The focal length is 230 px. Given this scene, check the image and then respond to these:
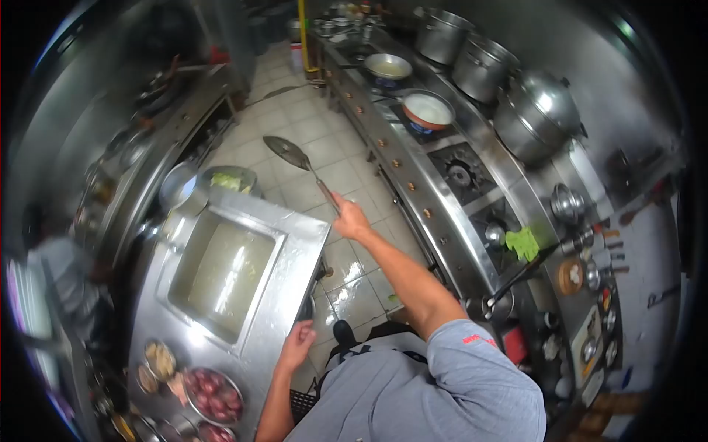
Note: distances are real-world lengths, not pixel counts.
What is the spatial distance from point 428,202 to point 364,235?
66.0 centimetres

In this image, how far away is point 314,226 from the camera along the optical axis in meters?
0.734

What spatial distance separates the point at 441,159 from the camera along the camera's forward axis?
1.030 meters

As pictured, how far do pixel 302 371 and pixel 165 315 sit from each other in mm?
967

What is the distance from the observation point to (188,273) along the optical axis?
70.7 centimetres

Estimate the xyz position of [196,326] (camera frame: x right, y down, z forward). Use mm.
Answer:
(-542, 378, 607)

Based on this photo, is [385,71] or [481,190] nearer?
[481,190]

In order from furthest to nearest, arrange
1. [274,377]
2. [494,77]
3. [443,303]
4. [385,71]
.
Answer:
[385,71] > [494,77] > [274,377] > [443,303]

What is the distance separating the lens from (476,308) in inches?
37.92

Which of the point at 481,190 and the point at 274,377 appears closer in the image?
the point at 274,377

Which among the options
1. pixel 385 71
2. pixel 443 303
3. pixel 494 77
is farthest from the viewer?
pixel 385 71

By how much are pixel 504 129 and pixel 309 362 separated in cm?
174.7

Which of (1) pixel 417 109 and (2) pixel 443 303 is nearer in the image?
(2) pixel 443 303

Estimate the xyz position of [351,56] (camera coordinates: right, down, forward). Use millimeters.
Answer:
(17, -1337, 1509)

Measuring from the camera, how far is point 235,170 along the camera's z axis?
1196 millimetres

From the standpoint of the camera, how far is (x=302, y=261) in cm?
69.4

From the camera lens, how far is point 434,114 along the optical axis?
40.33 inches

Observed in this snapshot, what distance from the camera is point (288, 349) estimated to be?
0.503 metres

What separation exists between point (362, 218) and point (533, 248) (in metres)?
0.938

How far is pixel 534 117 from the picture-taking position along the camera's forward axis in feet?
2.103

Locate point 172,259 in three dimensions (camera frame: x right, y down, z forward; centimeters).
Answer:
(-67.6, 15.2, 66.4)

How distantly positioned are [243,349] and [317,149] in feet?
5.396

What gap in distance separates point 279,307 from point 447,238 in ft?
2.589
